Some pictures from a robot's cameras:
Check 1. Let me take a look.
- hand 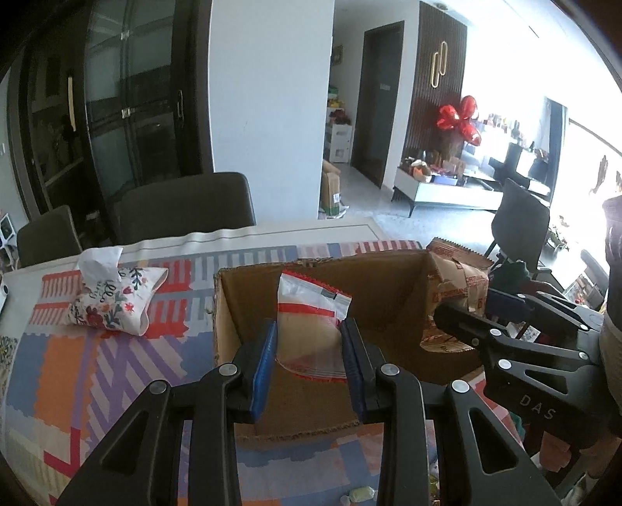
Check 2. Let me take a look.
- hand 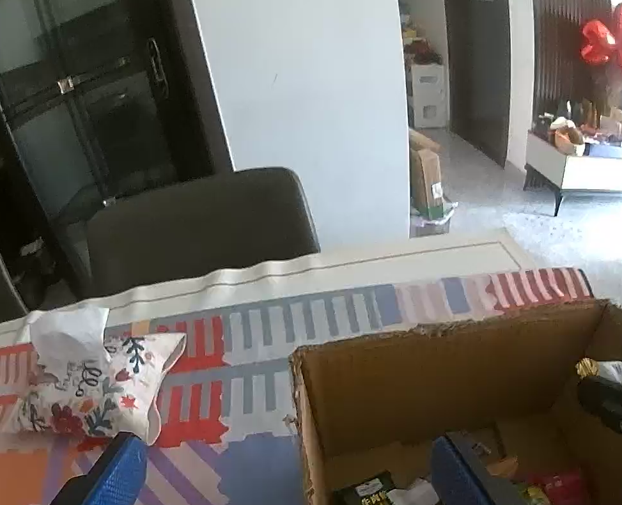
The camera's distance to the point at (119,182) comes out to 1329mm.
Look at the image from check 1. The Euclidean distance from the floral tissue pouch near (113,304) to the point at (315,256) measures 366mm.
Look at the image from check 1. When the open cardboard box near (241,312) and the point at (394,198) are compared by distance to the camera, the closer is the open cardboard box near (241,312).
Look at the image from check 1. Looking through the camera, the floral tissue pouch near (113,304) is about 270mm away.
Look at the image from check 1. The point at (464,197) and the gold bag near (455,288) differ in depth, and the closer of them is the gold bag near (455,288).
